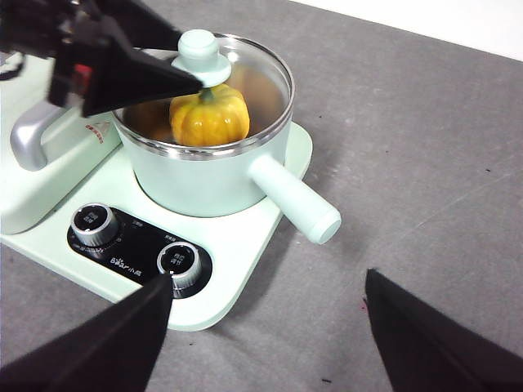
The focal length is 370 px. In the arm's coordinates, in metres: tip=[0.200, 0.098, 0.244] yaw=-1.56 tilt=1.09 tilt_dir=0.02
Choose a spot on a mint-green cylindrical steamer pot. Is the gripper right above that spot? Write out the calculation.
Mint-green cylindrical steamer pot: pixel (208, 175)
Where the gripper would land: below the picture
Offset right in the picture ≈ -0.048 m
Offset up in the picture ≈ 0.147 m
Picture right, in the arm's axes = (cos(yaw), sin(yaw)) = (cos(-1.56), sin(-1.56)) = (0.011, -1.000)
Picture up, in the arm's axes = (-sin(yaw), cos(yaw)) = (1.000, 0.011)
Move = offset right · picture right + offset up · picture up = -0.048 · (0.011, -1.000) + 0.147 · (1.000, 0.011) = (0.146, 0.050) m
New position = tip + move = (0.200, 0.098) + (0.146, 0.050) = (0.346, 0.148) m
Length of the move = √(0.146² + 0.050²) = 0.154 m
Lined up (within 0.02 m)? 0.154 ≥ 0.02, so no
